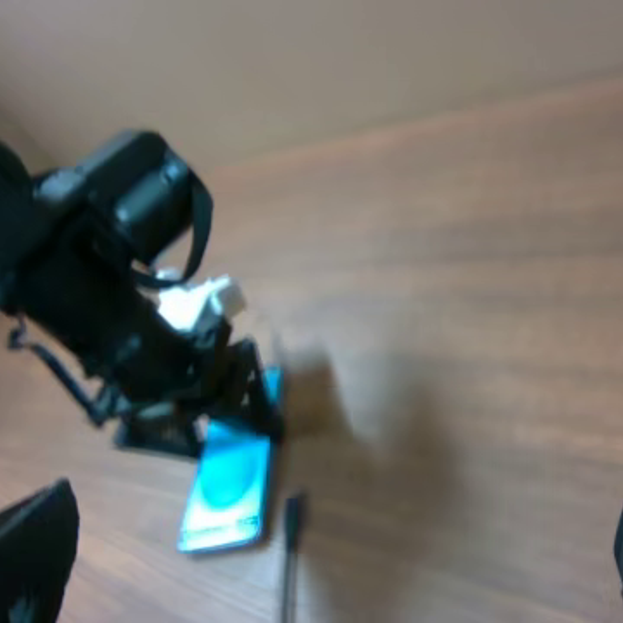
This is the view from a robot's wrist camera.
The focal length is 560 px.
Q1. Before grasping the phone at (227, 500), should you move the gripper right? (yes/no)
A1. No

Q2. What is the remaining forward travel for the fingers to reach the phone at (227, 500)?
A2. 22.3 centimeters

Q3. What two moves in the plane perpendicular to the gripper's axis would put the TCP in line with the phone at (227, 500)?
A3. 8.4 centimeters left, 20.7 centimeters down

